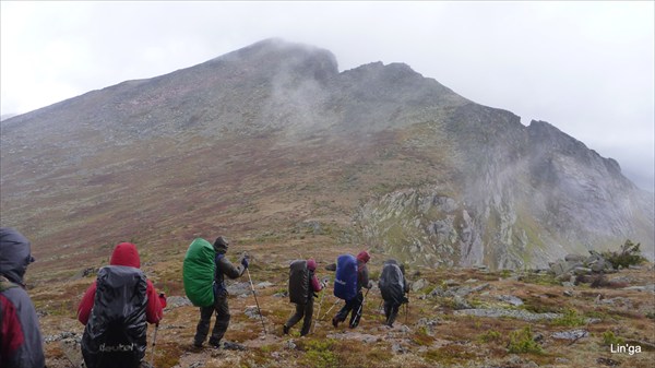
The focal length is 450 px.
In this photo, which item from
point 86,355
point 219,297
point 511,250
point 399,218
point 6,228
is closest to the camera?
point 6,228

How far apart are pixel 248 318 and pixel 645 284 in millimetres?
27753

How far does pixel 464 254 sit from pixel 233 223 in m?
30.0

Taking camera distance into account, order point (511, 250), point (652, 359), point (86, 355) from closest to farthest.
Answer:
point (86, 355), point (652, 359), point (511, 250)

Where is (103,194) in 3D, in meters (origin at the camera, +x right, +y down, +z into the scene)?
(-37.39, 1.82, 74.25)

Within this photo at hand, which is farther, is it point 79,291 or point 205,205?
point 205,205

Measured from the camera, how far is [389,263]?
1702 cm

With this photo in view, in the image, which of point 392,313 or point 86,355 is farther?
point 392,313

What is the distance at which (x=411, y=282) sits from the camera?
31031 mm

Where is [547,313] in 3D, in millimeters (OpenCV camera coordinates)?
(11148, 6584, 22578)

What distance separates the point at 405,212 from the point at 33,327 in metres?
52.5

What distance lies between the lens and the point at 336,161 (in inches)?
2874

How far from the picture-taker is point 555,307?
23.7 m

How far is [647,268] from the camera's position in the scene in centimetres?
3609

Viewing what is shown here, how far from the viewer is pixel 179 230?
160 feet

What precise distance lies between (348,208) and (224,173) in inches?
1225

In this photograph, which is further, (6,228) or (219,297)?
(219,297)

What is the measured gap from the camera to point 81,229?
5728 cm

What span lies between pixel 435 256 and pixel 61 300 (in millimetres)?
39037

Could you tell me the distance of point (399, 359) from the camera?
13.2 meters

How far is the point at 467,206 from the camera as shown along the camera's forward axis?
65.5m

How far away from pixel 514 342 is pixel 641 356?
13.6 feet

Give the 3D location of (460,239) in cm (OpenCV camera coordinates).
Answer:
(1754, 736, 5891)
